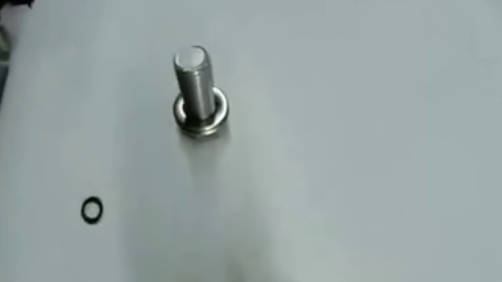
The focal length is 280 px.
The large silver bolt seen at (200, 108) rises 2.7 inches from the table.
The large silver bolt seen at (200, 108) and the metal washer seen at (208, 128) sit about 0.7 inches from each other.
